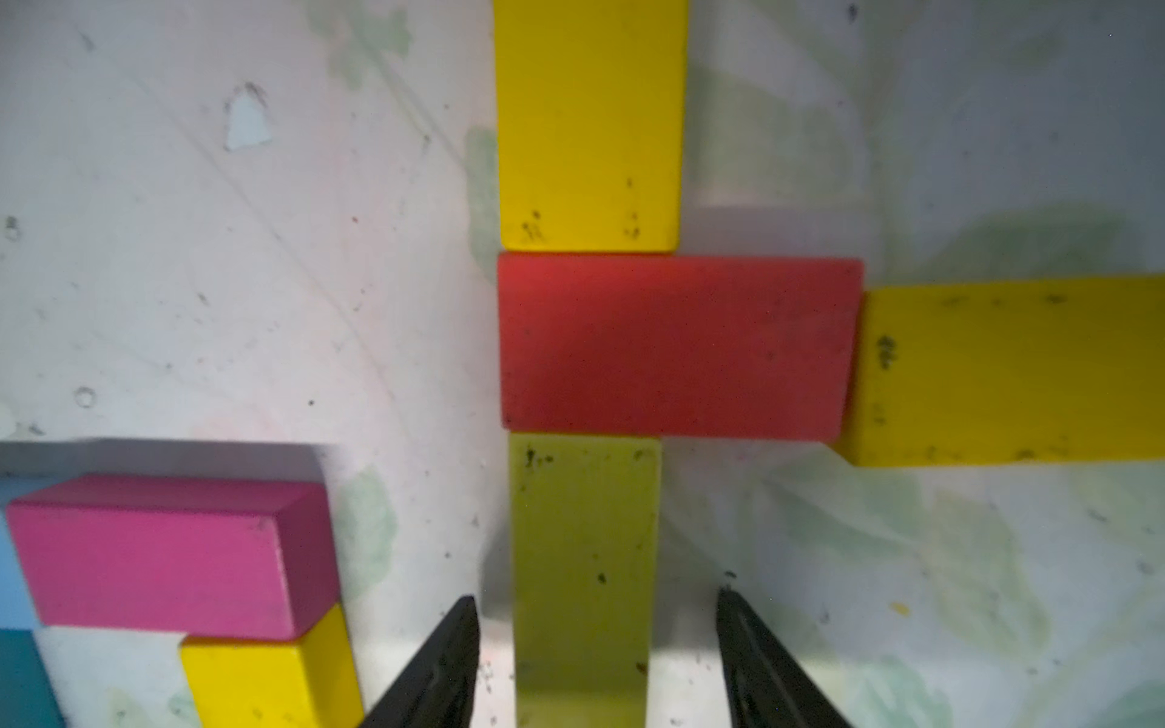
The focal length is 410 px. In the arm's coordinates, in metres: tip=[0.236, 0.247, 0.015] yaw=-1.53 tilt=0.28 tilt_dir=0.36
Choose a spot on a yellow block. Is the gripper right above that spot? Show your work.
Yellow block: pixel (584, 553)
Going straight down, the gripper lands at: (586, 606)
Offset right in the picture ≈ 0.001 m
Offset up in the picture ≈ 0.020 m
Picture right, in the arm's axes = (cos(yaw), sin(yaw)) = (cos(-1.53), sin(-1.53)) = (0.041, -0.999)
Picture up, in the arm's axes = (-sin(yaw), cos(yaw)) = (0.999, 0.041)
Move = offset right * picture right + offset up * picture up = 0.001 * (0.041, -0.999) + 0.020 * (0.999, 0.041) = (0.020, 0.000) m
Target = tip + move = (0.236, 0.247) + (0.020, 0.000) = (0.256, 0.247) m
Length of the move = sqrt(0.020^2 + 0.000^2) = 0.02000 m
Lined up (within 0.02 m)? 0.02000 >= 0.02, so no
